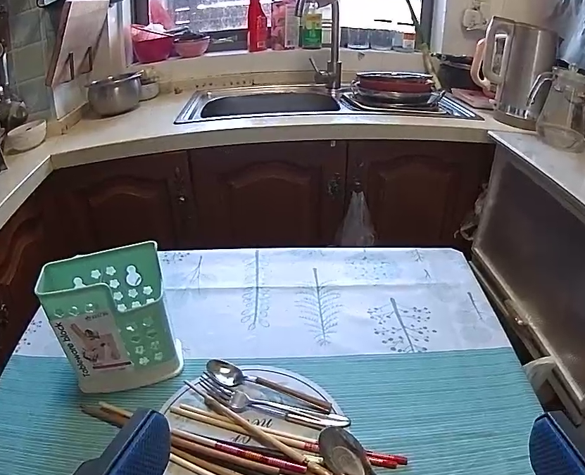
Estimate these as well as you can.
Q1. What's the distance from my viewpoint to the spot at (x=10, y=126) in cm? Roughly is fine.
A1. Around 102 cm.

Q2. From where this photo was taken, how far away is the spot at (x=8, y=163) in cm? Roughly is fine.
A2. I'd estimate 92 cm.

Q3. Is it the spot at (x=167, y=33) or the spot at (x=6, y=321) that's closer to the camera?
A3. It looks like the spot at (x=6, y=321) is nearer.

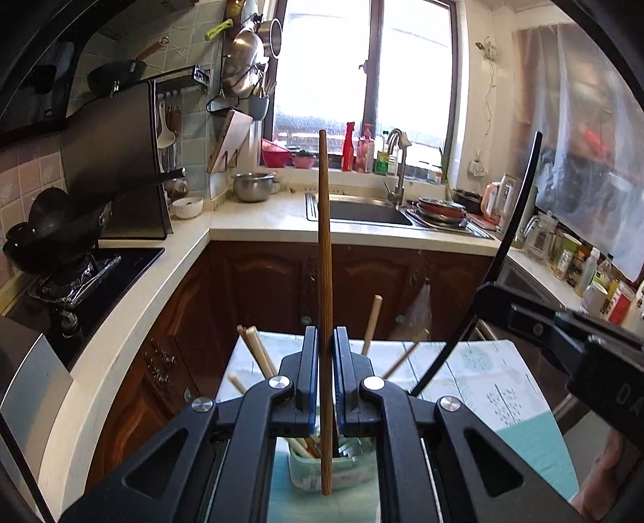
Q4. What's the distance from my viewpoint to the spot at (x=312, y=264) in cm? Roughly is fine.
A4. Around 78 cm.

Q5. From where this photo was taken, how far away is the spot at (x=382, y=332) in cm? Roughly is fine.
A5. I'd estimate 94 cm.

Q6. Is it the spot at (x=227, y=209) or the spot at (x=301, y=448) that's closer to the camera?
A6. It looks like the spot at (x=301, y=448) is nearer.

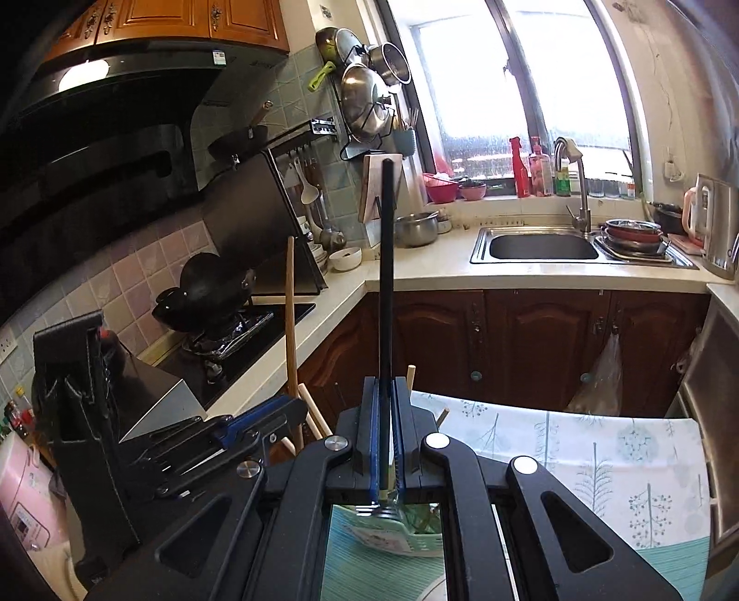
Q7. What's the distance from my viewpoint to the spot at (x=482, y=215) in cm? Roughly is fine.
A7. Around 112 cm.

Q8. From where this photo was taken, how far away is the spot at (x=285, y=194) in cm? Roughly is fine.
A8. I'd estimate 67 cm.

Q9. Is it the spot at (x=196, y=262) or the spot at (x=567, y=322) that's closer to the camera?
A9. It looks like the spot at (x=567, y=322) is nearer.

